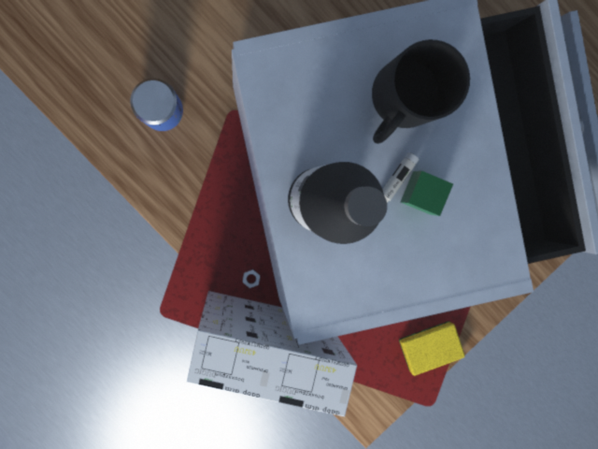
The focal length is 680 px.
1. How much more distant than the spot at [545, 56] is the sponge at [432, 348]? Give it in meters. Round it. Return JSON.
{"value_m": 0.24}
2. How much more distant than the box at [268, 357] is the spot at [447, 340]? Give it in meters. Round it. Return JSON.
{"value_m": 0.31}
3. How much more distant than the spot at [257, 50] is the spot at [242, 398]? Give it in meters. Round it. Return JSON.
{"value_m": 0.98}
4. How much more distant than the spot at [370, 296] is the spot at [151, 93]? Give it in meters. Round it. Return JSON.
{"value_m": 0.13}
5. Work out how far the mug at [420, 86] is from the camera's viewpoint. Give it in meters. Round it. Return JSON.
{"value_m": 0.82}
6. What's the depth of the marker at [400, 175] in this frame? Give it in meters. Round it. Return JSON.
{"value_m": 0.81}
